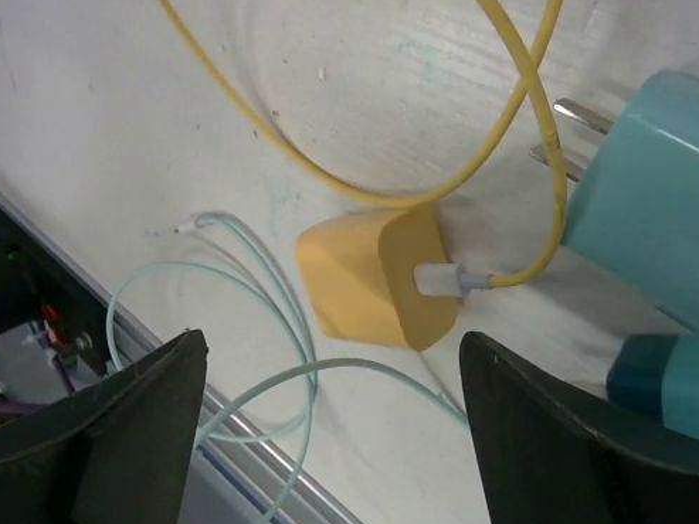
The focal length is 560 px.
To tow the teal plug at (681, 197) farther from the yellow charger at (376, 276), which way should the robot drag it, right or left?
Right
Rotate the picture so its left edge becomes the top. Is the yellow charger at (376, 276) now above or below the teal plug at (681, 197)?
Above
